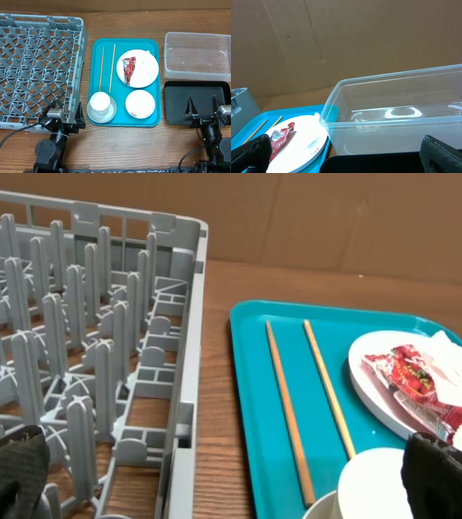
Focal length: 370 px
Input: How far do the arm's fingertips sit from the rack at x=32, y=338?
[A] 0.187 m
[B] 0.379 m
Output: [A] 0.187 m
